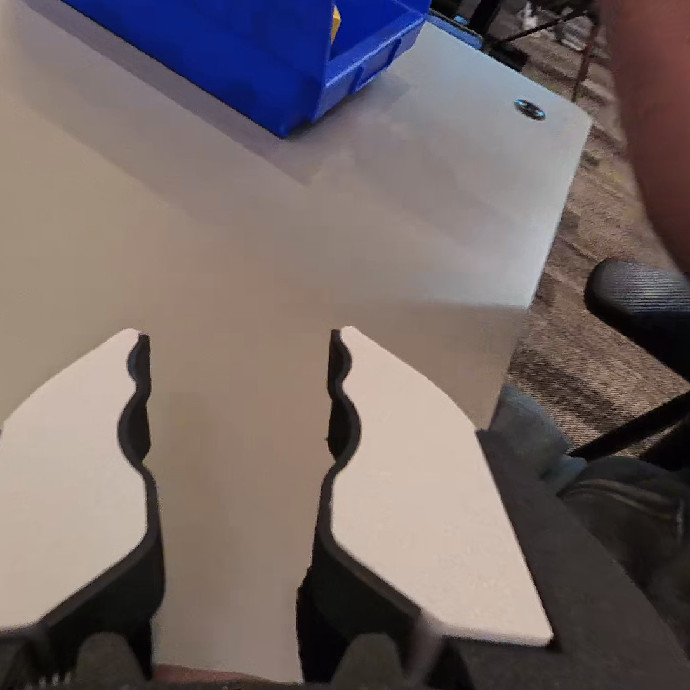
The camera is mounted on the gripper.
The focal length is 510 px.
The spot at 593,582 lies at roughly 3 inches from the camera.
Going straight from the spot at 447,261 to the spot at 272,209 covers 5 inches.
Between the spot at 593,582 and the spot at 209,212, the distance is 11 inches.
Judging by eye, the spot at 209,212 is 12 inches from the camera.
The spot at 6,96 and the spot at 223,35 are 6 inches apart.
